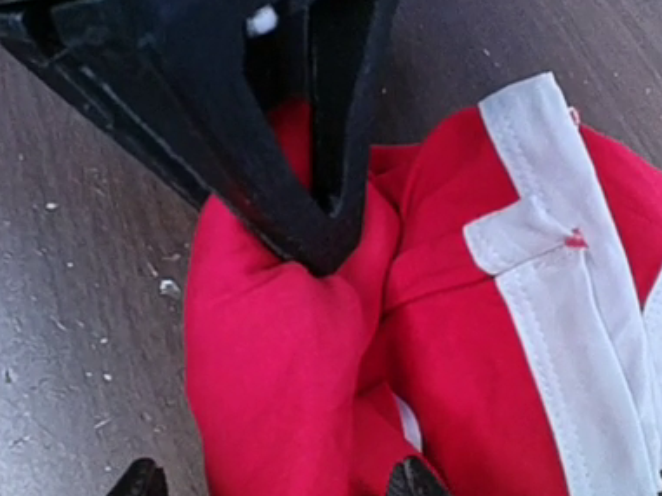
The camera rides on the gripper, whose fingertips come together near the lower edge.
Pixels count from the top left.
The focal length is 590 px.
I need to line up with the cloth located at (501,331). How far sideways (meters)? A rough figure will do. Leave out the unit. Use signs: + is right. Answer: 0.05
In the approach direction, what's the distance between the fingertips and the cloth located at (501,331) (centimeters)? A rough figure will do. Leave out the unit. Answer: 3
